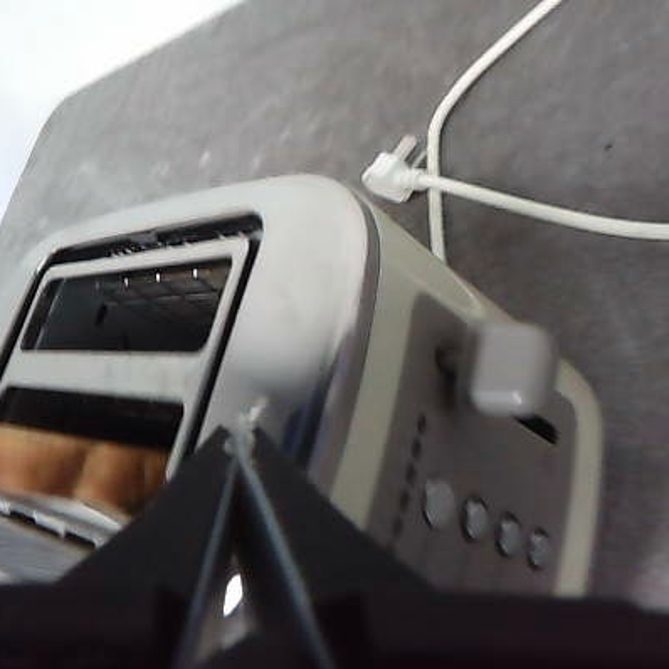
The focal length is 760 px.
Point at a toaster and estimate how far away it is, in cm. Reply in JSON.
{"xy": [269, 305], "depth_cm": 23.8}
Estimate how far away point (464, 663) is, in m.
0.054
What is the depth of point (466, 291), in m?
0.268
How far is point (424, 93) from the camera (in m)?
0.517
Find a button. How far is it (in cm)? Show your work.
Pixel: (437, 510)
Edge pixels: (439, 479), (439, 526)
Apparent span = 526 - 479 = 47 px
Actual span ≈ 1.4 cm
Distance from the camera = focal length × actual span / apparent span = 760 × 1.4 / 47 = 22.6 cm
